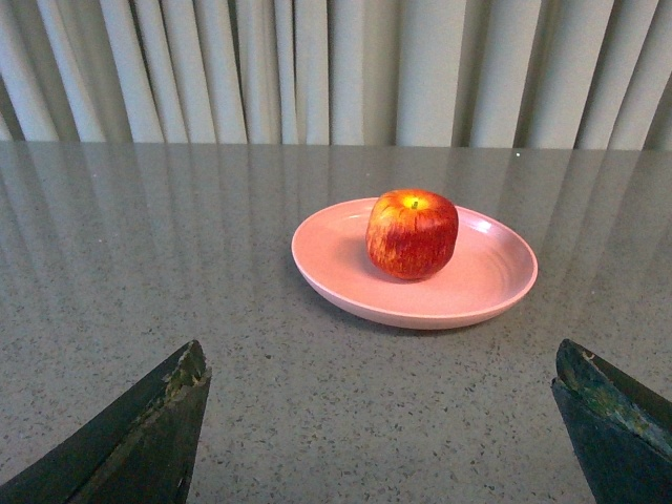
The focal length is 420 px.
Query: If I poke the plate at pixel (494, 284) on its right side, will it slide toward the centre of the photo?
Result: yes
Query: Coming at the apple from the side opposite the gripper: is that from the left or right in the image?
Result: right
